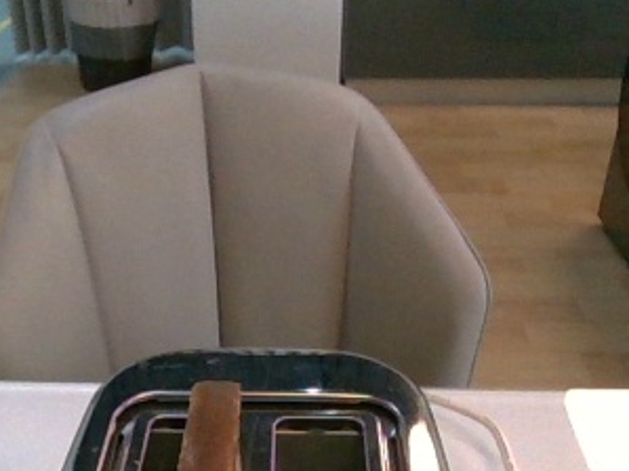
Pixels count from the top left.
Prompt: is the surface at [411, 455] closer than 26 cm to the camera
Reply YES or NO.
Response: NO

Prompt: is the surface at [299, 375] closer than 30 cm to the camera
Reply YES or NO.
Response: NO

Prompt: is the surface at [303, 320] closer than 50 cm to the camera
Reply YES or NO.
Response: NO

